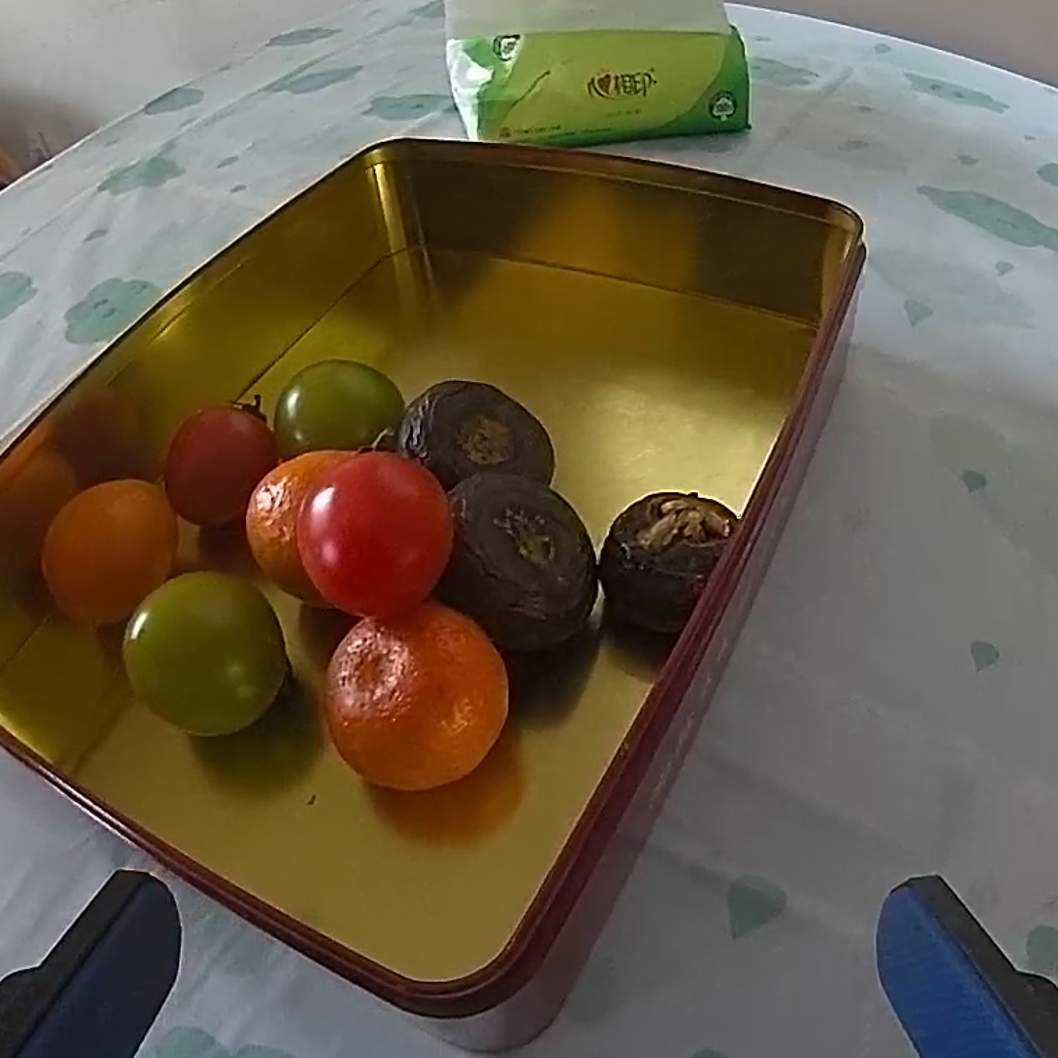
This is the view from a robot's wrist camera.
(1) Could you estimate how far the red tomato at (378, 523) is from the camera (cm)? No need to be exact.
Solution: 16 cm
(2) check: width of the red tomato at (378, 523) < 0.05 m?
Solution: yes
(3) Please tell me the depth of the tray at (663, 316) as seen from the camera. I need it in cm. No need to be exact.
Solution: 27 cm
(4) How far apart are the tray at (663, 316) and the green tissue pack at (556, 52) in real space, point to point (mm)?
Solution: 165 mm
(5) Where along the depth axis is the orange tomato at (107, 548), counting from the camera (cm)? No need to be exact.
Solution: 19 cm
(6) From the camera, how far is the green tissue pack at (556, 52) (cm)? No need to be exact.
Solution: 32 cm
